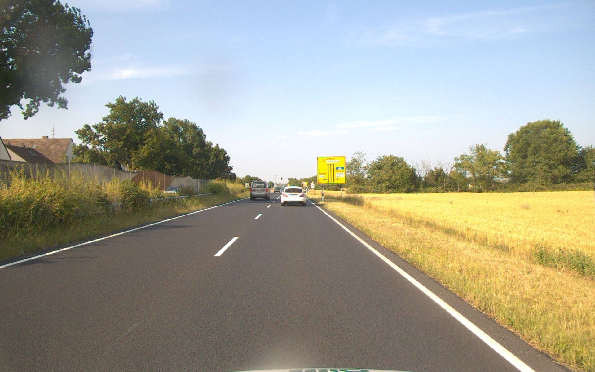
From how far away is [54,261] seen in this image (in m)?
9.98

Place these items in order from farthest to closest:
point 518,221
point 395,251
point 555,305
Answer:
point 518,221 > point 395,251 > point 555,305

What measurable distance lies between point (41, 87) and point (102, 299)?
32529 mm

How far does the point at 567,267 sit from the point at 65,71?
34431 millimetres

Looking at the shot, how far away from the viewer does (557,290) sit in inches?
297

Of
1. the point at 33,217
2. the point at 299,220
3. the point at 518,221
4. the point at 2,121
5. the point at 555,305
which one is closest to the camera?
the point at 555,305

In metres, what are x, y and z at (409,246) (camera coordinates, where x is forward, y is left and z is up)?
(12.42, -2.65, -1.50)

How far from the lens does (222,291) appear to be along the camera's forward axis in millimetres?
7304

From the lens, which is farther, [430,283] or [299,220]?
[299,220]

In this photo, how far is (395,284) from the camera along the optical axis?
7.81m

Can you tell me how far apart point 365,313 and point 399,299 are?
0.92 m

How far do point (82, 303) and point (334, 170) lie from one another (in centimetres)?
5537

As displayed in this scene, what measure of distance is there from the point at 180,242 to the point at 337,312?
8515 mm

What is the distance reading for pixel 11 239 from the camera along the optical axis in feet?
39.1

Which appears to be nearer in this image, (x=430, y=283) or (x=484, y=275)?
(x=430, y=283)

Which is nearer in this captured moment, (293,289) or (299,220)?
(293,289)

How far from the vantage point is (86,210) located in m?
16.2

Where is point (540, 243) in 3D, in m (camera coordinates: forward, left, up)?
(14.47, -6.90, -1.66)

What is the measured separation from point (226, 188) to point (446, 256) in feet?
149

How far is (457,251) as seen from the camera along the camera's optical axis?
12.1m

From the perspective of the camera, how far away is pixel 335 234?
629 inches

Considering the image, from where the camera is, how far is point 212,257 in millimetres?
10551

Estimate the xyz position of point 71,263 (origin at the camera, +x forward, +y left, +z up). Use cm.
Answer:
(977, 451, -149)
